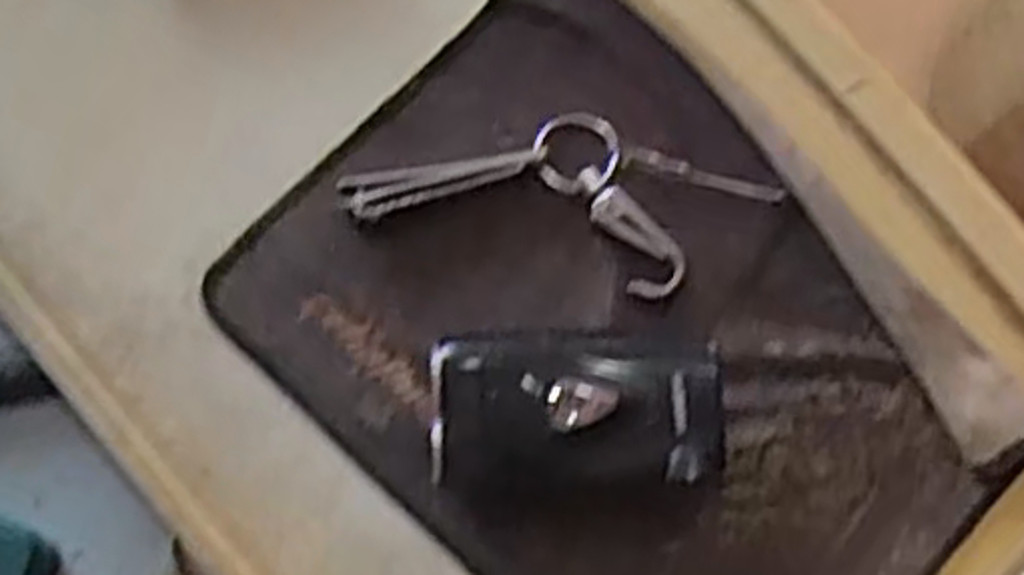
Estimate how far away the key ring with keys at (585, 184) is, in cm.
42.3
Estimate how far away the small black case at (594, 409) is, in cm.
39.0
